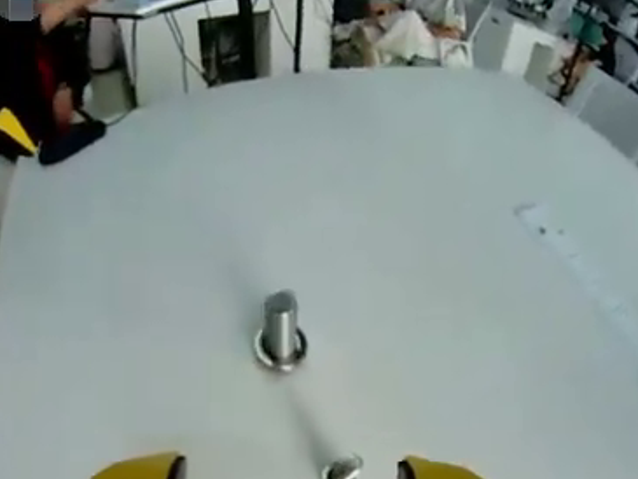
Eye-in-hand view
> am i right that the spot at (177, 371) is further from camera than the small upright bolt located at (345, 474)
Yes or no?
Yes
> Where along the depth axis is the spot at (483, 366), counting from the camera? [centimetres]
About 25.8 centimetres
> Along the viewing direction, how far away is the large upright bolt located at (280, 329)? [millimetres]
About 210 millimetres
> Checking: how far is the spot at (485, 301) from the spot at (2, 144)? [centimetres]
About 41.9 centimetres
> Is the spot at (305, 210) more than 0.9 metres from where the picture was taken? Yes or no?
No
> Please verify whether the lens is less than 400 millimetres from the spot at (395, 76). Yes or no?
No
